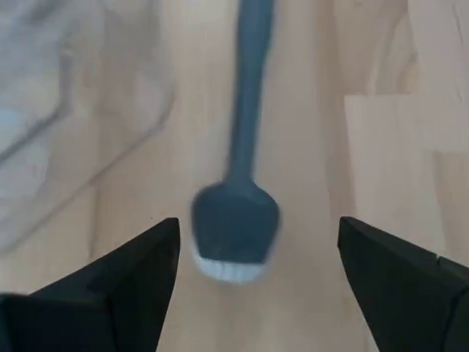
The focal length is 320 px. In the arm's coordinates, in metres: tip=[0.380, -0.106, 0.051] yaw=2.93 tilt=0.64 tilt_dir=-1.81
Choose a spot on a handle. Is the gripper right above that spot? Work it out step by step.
Handle: at (242, 140)
Spot straight below the gripper: (250, 248)
Offset right in the picture ≈ -0.004 m
Offset up in the picture ≈ 0.058 m
Picture right, in the arm's axes = (cos(yaw), sin(yaw)) = (cos(2.93), sin(2.93)) = (-0.978, 0.210)
Picture up, in the arm's axes = (-sin(yaw), cos(yaw)) = (-0.210, -0.978)
Move = offset right * picture right + offset up * picture up = -0.004 * (-0.978, 0.210) + 0.058 * (-0.210, -0.978) = (-0.008, -0.058) m
Target = tip + move = (0.380, -0.106) + (-0.008, -0.058) = (0.372, -0.164) m
Distance to move = sqrt((-0.008)^2 + (-0.058)^2) = 0.059 m
Lined up (within 0.02 m)? 0.059 >= 0.02, so no
